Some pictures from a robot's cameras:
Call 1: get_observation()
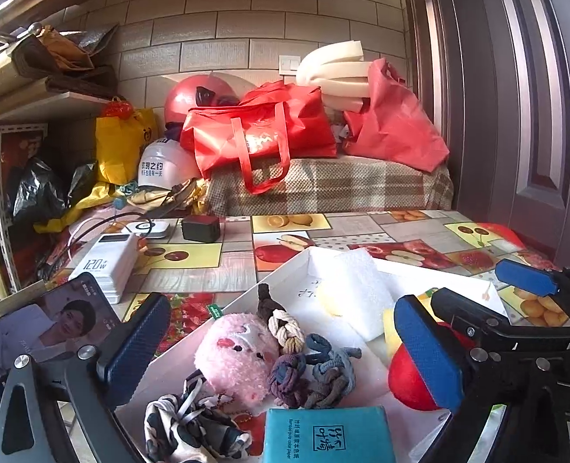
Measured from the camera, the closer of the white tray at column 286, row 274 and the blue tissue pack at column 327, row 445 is the blue tissue pack.
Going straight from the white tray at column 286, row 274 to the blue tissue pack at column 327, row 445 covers 0.208 m.
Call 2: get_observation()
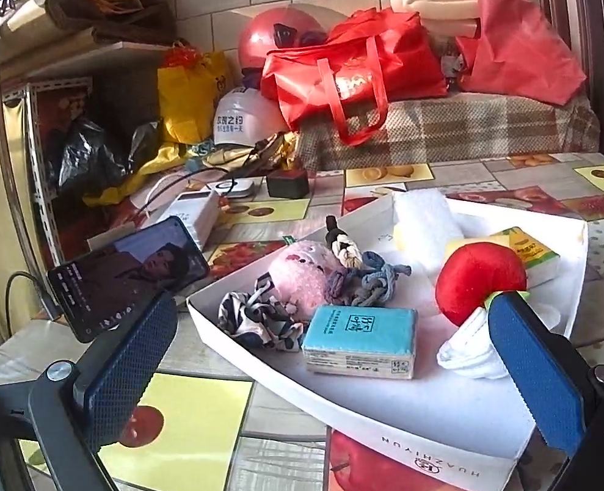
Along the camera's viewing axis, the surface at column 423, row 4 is 0.718 m out.
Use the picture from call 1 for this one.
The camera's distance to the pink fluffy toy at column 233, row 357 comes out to 0.159 m.
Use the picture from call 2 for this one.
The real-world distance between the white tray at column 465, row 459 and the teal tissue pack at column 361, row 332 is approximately 0.117 m.
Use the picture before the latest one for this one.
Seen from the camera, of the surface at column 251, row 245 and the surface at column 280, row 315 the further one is the surface at column 251, row 245.
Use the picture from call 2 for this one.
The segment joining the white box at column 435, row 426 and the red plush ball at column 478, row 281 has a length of 0.099 m.
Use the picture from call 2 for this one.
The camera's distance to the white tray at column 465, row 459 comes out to 0.134 m.
